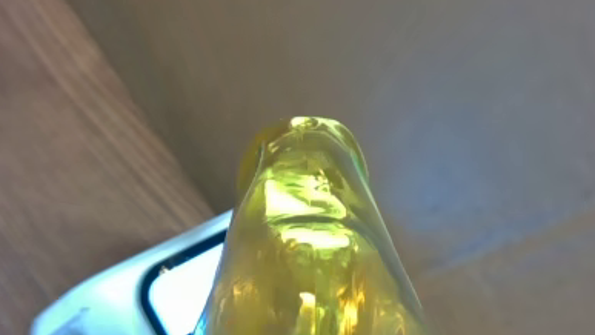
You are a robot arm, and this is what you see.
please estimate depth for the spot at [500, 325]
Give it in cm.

It's about 25.8cm away.

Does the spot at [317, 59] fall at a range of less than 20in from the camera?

Yes.

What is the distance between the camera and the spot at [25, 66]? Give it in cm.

31.9cm.

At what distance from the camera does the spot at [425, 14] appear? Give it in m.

Depth: 0.238m.

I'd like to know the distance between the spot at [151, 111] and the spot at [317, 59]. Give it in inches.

It's about 5.6in.

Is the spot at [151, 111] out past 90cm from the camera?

No.

